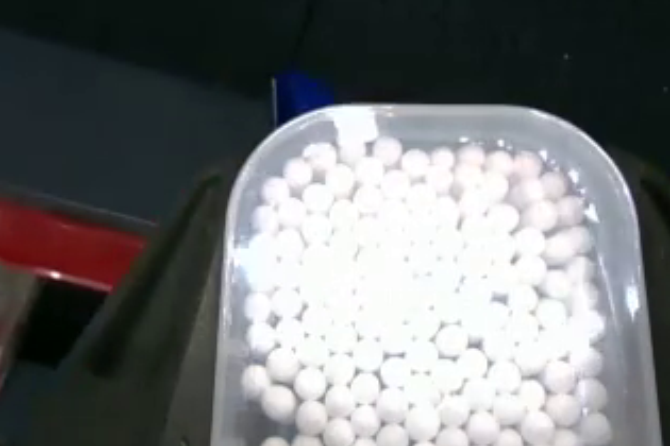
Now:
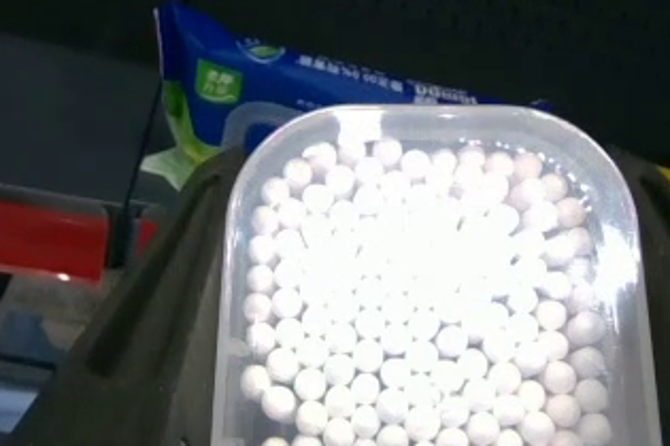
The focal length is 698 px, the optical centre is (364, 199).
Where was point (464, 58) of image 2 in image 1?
[571, 97]
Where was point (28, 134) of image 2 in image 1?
[151, 169]
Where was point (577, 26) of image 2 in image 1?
out of view
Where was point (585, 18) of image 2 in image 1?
out of view
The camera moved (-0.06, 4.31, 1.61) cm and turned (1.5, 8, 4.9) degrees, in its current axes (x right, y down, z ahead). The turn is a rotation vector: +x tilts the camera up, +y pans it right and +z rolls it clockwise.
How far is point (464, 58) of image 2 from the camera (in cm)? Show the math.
In image 1: (571, 97)
Lens distortion: small
Without the rotation = (571, 97) rotated by (-1.5, -8, -4.9) degrees = (460, 106)
Parallax in y = 106 - 58 = 48 px
Pixels from centre = 106 - 199 = -93 px
Depth = (focal length · move down - pixels from centre · move ahead) / parallax = (698 · 4.31 - (-93) · 1.61) / 48 = (3008.38 - (-149.73)) / 48 = 3158.11 / 48 = 65.8 cm
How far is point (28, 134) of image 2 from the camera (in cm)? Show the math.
In image 1: (151, 169)
Lens distortion: small
Without the rotation = (151, 169) rotated by (-1.5, -8, -4.9) degrees = (38, 210)
Parallax in y = 210 - 134 = 76 px
Pixels from centre = 210 - 199 = 11 px
Depth = (focal length · move down - pixels from centre · move ahead) / parallax = (698 · 4.31 - 11 · 1.61) / 76 = (3008.38 - 17.71) / 76 = 2990.67 / 76 = 39.4 cm
